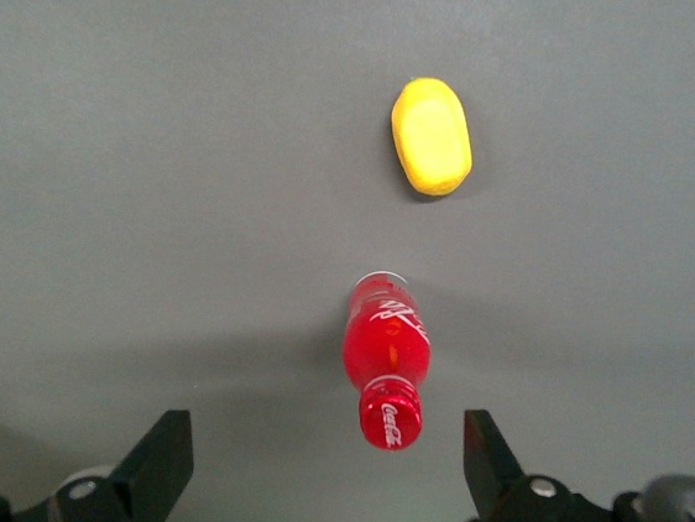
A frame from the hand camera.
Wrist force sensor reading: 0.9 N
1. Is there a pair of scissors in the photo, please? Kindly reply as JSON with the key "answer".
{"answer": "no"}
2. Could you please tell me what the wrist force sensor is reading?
The wrist force sensor is reading 0.9 N.
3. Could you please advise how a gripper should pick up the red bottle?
Gently, around its middle.
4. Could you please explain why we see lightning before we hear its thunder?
Light travels much faster through air than sound does.
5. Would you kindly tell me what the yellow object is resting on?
A plain grey surface.
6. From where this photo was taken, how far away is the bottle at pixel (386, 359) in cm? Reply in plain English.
The bottle at pixel (386, 359) sits about 24.0 centimeters away.
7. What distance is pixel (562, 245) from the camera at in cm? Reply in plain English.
Pixel (562, 245) sits about 37.7 centimeters away.
